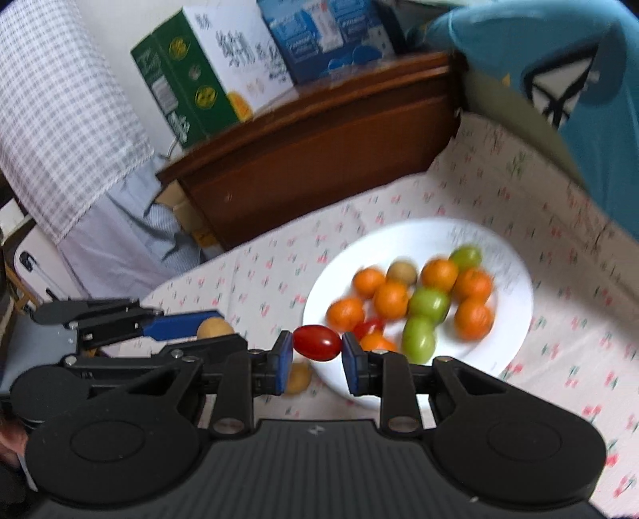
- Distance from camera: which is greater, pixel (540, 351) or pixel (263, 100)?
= pixel (263, 100)
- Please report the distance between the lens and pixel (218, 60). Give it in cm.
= 32.2
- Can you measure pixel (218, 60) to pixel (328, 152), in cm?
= 21.2
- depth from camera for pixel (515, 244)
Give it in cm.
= 24.8
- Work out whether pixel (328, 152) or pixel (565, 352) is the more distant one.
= pixel (328, 152)
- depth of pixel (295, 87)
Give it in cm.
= 52.8
